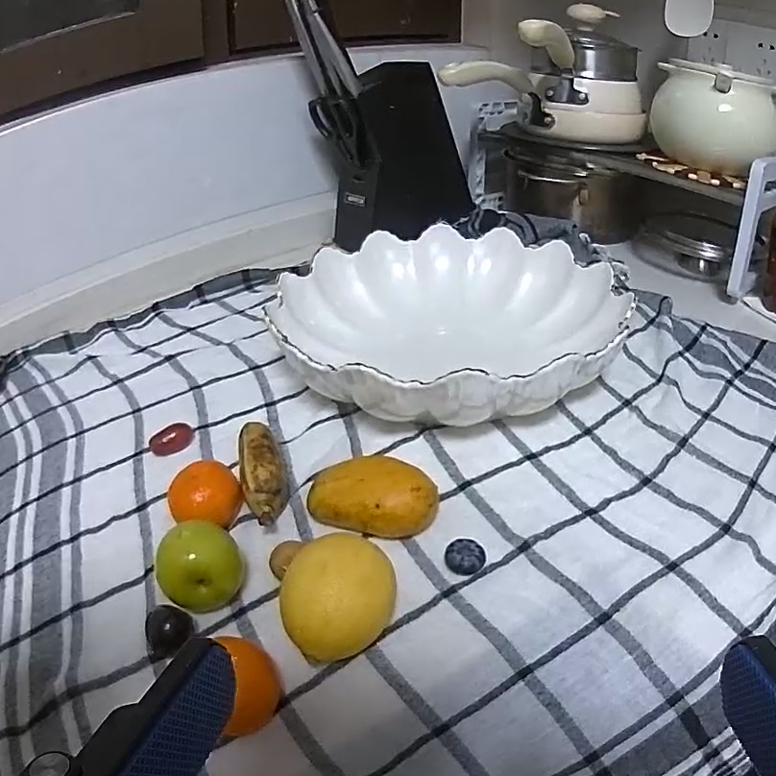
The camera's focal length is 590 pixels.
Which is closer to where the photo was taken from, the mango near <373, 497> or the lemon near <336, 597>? The lemon.
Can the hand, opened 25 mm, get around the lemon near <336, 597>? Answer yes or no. No.
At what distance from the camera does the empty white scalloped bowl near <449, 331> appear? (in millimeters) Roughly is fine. 519 mm.
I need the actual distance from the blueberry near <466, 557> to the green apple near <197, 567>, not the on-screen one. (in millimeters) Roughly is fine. 141 mm.
